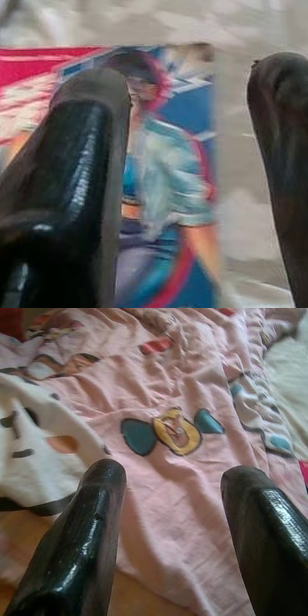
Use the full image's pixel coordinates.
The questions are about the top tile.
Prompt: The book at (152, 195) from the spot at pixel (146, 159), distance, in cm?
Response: 2.1 centimeters.

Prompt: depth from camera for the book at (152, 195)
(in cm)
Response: 23.6 centimeters.

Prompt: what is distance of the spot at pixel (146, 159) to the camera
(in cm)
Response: 24.7 centimeters.

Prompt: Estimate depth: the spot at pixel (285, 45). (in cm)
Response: 30.4 centimeters.

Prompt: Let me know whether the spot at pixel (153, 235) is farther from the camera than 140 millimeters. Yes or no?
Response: Yes.

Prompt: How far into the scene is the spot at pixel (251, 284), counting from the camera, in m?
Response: 0.213 meters.

